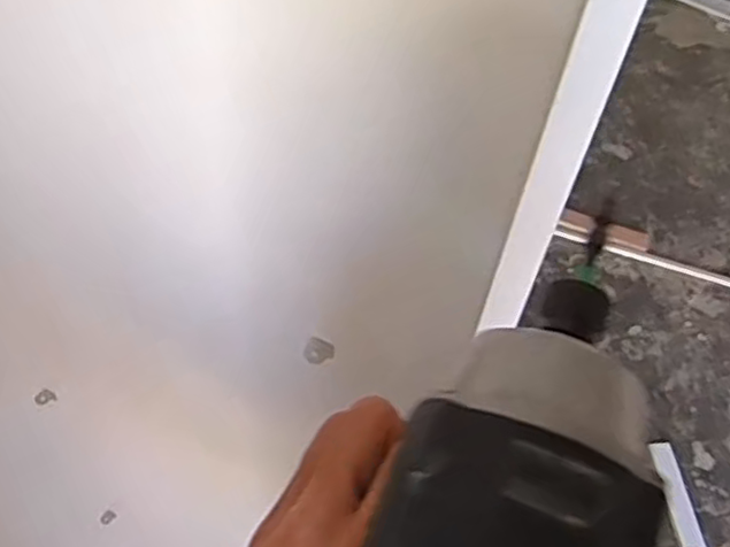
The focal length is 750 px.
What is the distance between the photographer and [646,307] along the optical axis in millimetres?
1881

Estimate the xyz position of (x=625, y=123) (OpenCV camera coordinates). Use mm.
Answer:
(807, -463, 2313)

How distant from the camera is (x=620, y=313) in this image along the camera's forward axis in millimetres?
1873

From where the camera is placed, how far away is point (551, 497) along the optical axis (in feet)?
0.517

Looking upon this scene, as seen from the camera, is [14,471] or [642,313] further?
[642,313]

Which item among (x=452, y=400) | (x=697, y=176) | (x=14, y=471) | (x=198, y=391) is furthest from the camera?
(x=697, y=176)

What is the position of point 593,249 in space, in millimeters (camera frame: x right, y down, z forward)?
(605, -62, 1981)

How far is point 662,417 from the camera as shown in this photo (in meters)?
1.677

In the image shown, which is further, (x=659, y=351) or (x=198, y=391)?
(x=659, y=351)

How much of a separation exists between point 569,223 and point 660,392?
0.521m

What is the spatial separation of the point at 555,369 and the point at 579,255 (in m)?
1.866

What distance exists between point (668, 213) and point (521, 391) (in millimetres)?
2080

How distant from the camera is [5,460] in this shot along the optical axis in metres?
1.276

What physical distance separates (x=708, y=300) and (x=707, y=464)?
1.502 feet

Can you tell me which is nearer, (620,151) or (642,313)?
(642,313)

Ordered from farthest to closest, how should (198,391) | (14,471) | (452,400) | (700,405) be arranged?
1. (700,405)
2. (14,471)
3. (198,391)
4. (452,400)

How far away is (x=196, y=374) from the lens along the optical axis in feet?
1.916

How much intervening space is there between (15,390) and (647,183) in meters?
1.688

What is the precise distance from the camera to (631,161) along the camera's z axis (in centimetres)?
219.2

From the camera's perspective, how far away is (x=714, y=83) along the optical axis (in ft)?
8.032

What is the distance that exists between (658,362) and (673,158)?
0.732m

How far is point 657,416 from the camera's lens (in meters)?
1.671

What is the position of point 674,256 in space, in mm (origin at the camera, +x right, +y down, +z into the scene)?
(820, -44, 1982)
